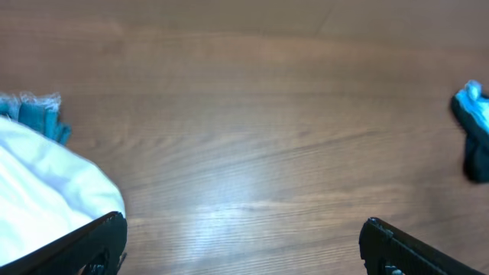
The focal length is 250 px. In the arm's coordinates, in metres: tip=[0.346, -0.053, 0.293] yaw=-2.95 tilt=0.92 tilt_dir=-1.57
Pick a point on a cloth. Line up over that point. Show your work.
Cloth: pixel (58, 193)
Going straight down, the gripper lands at: (194, 245)
Gap right in the image ≈ -0.150 m
Gap up in the image ≈ 0.044 m
Image right, in the arm's axes = (cos(yaw), sin(yaw)) = (cos(-2.95), sin(-2.95)) = (-0.982, -0.190)
Image up, in the arm's axes = (-sin(yaw), cos(yaw)) = (0.190, -0.982)
Move = gap right * image right + gap up * image up = -0.150 * (-0.982, -0.190) + 0.044 * (0.190, -0.982) = (0.156, -0.015) m
New position = tip + move = (0.346, -0.053) + (0.156, -0.015) = (0.502, -0.068) m
Length of the move = sqrt(0.156^2 + (-0.015)^2) = 0.157 m
Lined up already (within 0.02 m)? 0.157 >= 0.02, so no
